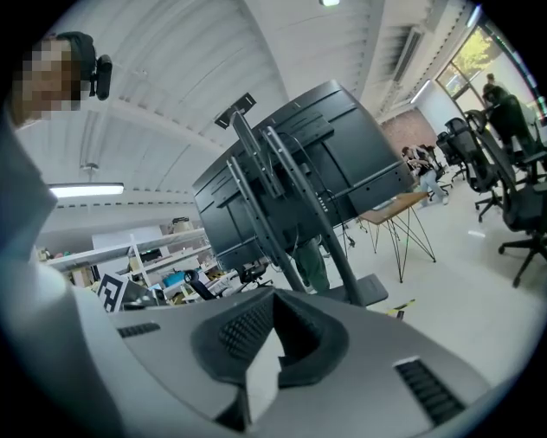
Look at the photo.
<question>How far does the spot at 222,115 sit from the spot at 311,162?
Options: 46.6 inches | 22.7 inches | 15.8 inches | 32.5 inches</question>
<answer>22.7 inches</answer>
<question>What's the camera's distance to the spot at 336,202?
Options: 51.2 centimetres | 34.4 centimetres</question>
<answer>51.2 centimetres</answer>
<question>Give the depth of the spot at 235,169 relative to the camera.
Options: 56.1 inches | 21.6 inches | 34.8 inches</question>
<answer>21.6 inches</answer>
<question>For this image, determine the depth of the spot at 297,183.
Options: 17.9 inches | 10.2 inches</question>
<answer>17.9 inches</answer>
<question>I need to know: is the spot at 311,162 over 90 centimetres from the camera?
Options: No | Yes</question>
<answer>No</answer>
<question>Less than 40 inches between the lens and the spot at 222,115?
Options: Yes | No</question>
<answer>Yes</answer>
